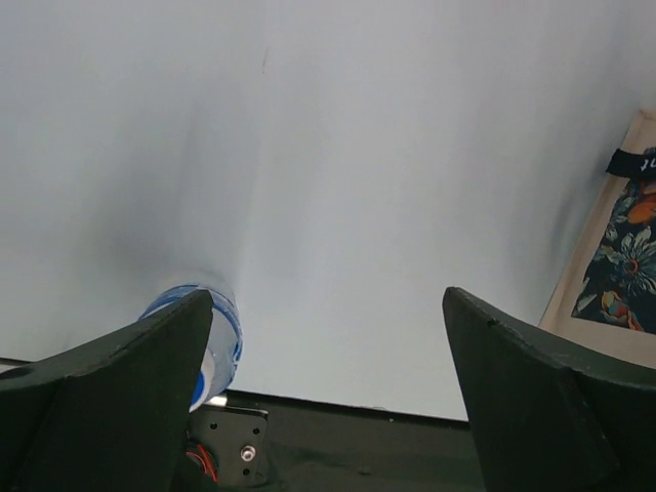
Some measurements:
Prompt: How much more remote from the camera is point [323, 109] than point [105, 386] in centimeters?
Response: ~31.1 centimeters

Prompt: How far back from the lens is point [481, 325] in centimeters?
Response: ~11.3 centimeters

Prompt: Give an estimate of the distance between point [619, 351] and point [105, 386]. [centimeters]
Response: ~45.5 centimeters

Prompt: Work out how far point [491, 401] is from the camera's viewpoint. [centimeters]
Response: ~10.7 centimeters

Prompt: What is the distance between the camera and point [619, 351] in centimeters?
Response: ~38.7 centimeters

